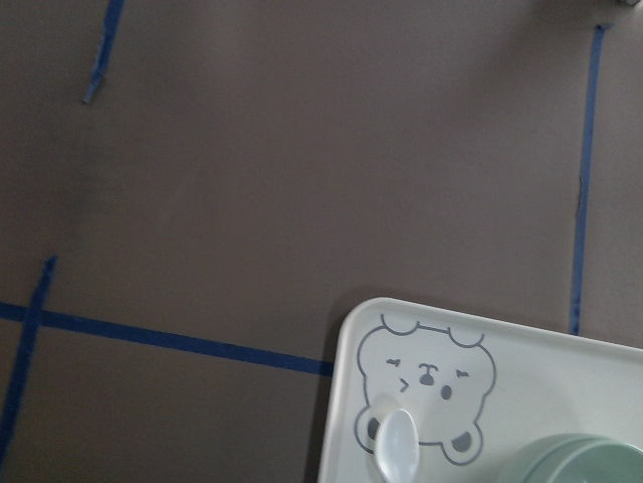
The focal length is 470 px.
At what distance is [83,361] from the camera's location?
30.5 cm

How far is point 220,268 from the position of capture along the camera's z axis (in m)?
0.331

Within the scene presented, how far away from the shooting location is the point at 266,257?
13.36 inches

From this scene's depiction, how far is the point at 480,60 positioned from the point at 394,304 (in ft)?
0.736

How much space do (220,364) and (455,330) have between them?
178 millimetres

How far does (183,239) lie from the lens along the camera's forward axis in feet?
1.077

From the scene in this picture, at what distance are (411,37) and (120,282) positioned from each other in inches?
11.72

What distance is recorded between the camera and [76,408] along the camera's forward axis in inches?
11.84

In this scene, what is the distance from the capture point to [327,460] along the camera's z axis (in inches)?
12.68

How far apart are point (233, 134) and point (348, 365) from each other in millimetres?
189

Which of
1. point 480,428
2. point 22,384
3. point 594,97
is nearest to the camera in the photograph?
point 22,384

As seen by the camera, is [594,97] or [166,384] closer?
[166,384]

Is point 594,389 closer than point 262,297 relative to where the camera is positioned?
No

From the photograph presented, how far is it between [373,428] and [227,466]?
0.342ft

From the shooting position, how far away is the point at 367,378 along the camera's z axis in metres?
0.341

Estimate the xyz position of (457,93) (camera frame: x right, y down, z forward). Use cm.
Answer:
(11.4, -12.7, 39.1)

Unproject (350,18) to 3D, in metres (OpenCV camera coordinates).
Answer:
(0.023, -0.183, 0.379)

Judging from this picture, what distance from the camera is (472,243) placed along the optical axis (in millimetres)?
377

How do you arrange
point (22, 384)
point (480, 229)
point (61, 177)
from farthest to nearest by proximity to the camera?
point (480, 229), point (61, 177), point (22, 384)

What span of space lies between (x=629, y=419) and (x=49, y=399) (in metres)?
0.439

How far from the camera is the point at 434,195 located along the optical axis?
375 mm

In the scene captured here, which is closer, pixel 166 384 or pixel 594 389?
pixel 166 384

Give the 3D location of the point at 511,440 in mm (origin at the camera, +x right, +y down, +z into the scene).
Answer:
(146, 151, 359)
